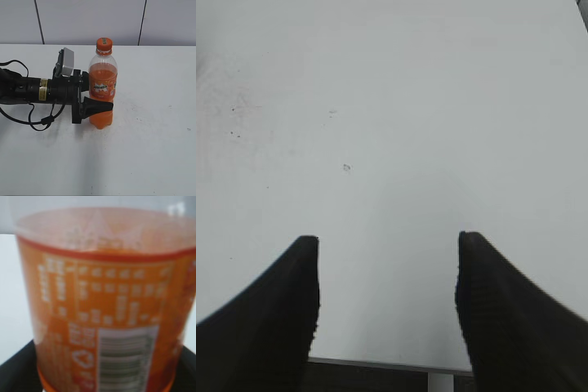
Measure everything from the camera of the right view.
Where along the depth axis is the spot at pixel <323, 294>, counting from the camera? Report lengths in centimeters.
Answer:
34
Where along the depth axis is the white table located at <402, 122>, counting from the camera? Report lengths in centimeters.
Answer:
46
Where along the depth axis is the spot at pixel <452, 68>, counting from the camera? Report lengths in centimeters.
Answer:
52
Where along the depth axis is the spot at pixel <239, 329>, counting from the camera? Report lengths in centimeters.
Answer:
7
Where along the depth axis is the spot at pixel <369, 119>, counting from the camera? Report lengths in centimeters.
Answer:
46
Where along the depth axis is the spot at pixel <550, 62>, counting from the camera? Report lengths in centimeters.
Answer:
54
